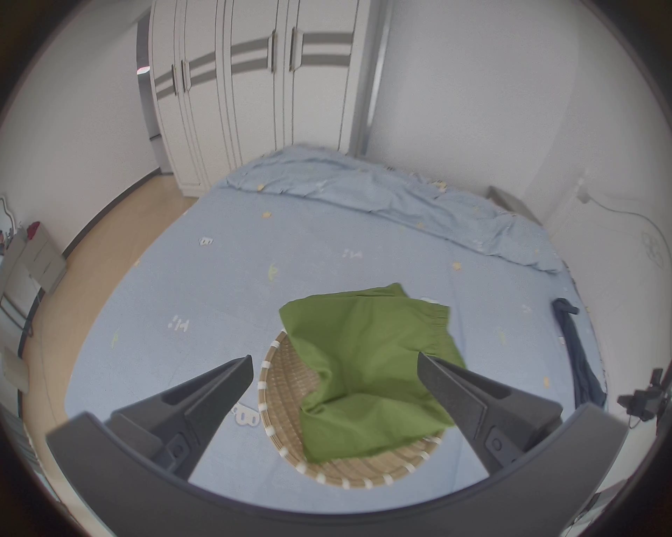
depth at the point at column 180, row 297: 33.2 centimeters
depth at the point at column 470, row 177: 121.3 centimeters
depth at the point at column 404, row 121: 107.3 centimeters
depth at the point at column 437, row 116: 97.6 centimeters
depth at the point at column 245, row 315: 33.3 centimeters
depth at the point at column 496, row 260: 53.7 centimeters
